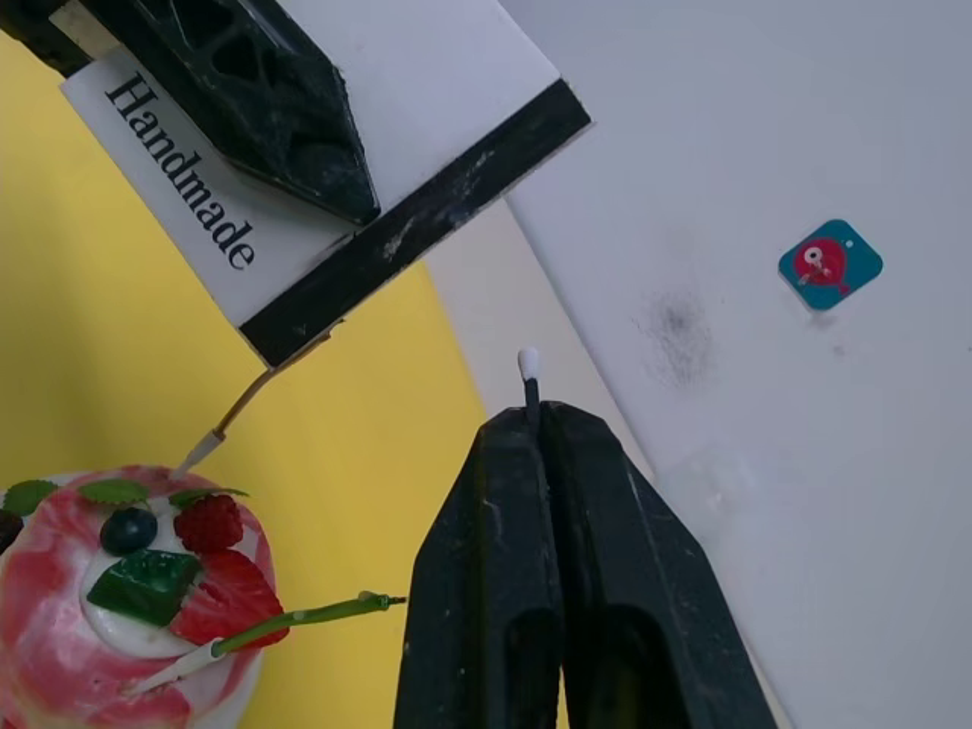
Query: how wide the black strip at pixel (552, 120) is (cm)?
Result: 1.0 cm.
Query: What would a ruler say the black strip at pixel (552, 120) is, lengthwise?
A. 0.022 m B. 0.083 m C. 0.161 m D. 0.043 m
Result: B.
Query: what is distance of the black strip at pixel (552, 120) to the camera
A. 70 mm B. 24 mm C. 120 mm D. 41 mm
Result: C.
